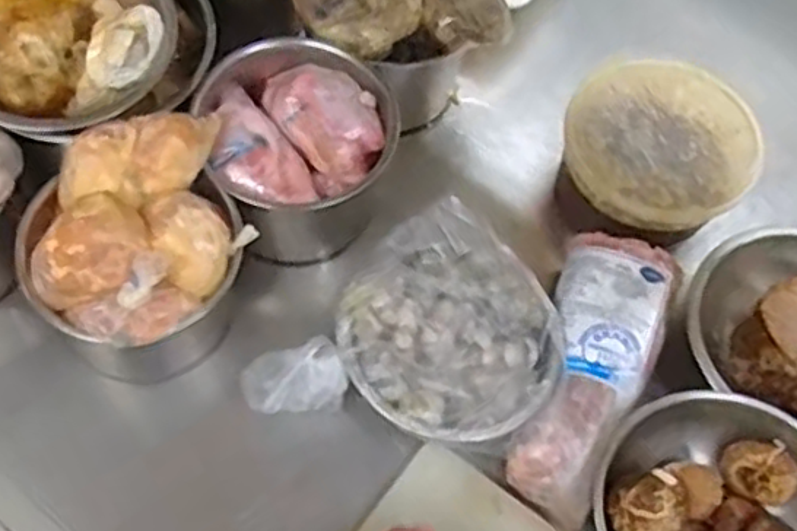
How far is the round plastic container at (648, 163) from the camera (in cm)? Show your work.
Edges: (562, 152), (764, 152)
Actual size ≈ 16.6 cm
Size in the image = 764 − 562 = 202 px
Focal length ≈ 870 px
Distance from the camera = focal length × actual size ÷ size in the image = 870 × 16.6 ÷ 202 = 71.5 cm
